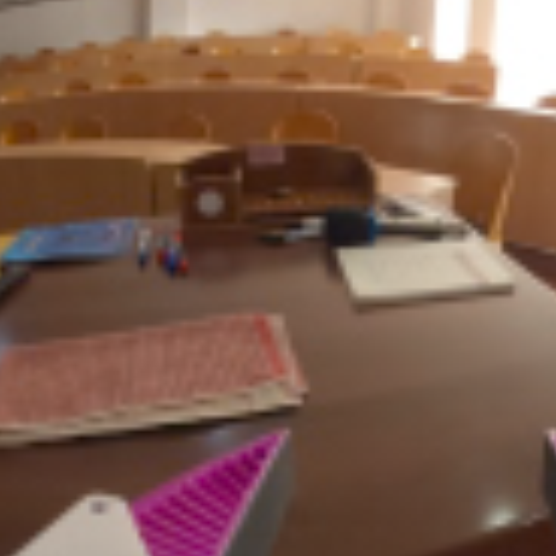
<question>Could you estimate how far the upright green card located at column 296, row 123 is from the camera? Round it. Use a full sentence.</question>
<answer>I don't see the upright green card anywhere in the frame.</answer>
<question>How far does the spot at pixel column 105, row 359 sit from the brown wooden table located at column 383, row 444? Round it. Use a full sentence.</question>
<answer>Going straight from the brown wooden table located at column 383, row 444 to the spot at pixel column 105, row 359 covers 35 centimeters.</answer>
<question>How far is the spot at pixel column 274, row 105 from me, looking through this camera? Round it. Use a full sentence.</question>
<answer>Seen from the camera, the spot at pixel column 274, row 105 lies at a depth of 327 centimeters.</answer>
